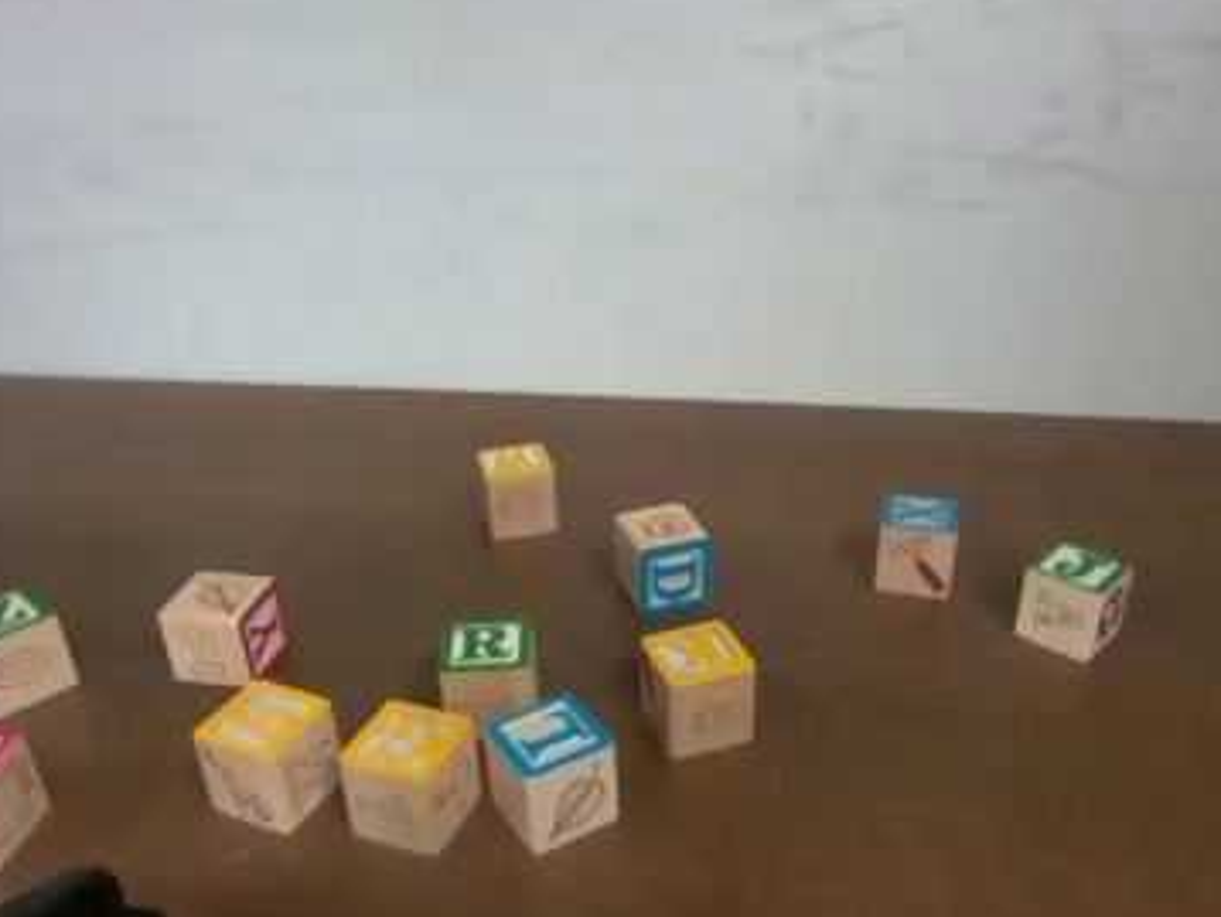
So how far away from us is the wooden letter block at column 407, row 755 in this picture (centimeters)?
32.8
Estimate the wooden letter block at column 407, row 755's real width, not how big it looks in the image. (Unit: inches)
1.6
